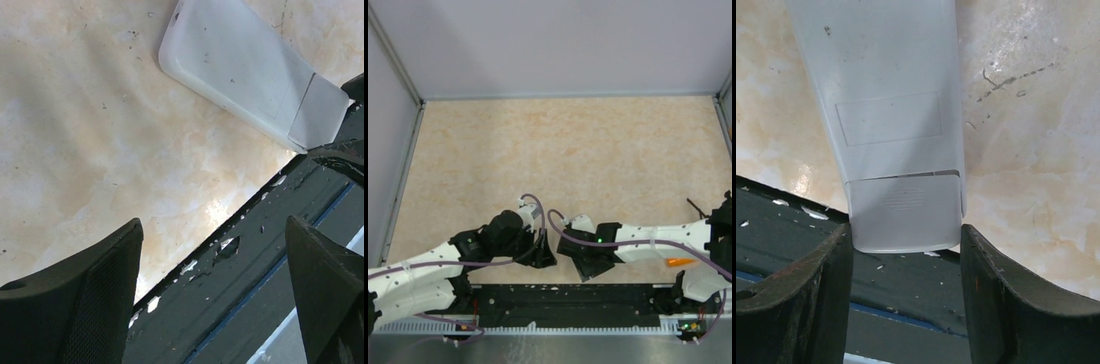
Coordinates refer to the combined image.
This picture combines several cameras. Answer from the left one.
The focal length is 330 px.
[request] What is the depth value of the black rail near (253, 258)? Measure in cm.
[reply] Roughly 24.7 cm
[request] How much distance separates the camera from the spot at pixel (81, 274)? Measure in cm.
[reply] Roughly 8.6 cm
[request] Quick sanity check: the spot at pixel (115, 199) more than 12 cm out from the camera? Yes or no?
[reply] Yes
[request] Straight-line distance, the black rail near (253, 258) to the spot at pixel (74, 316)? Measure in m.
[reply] Roughly 0.190 m
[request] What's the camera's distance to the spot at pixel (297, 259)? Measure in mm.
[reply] Roughly 121 mm
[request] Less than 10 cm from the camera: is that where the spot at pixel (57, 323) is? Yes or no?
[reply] Yes
